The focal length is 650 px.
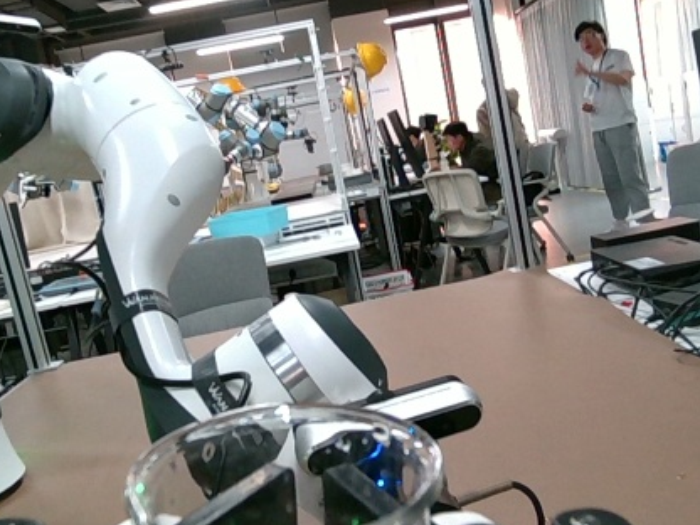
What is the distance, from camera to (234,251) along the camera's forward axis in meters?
2.434

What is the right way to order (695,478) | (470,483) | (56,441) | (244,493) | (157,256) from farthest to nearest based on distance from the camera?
(56,441), (470,483), (695,478), (157,256), (244,493)

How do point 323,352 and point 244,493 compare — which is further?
point 323,352

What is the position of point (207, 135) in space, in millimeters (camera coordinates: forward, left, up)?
(593, 130, 116)

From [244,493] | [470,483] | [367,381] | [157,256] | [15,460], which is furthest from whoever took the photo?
[15,460]

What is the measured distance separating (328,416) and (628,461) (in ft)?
1.999

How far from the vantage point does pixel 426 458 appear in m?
0.131

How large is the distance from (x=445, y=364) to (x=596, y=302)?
0.352 m

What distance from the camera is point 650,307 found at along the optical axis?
44.12 inches

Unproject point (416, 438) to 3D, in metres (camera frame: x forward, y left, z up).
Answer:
(0.138, -0.014, -0.037)

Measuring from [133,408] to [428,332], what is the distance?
535mm

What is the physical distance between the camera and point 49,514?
80.0 cm

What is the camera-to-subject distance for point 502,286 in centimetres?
142.5

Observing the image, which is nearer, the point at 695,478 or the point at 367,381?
the point at 367,381

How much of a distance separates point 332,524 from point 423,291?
1.388 meters

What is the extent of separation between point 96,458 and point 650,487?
726 mm

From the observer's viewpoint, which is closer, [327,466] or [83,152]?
[327,466]

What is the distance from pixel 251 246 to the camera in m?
2.444

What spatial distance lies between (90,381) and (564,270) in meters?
1.046

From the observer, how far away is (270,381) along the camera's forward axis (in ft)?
1.427

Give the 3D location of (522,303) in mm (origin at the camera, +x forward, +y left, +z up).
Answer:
(1271, -336, -80)

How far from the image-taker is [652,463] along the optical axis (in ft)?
2.139

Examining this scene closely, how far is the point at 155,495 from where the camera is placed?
0.132 meters
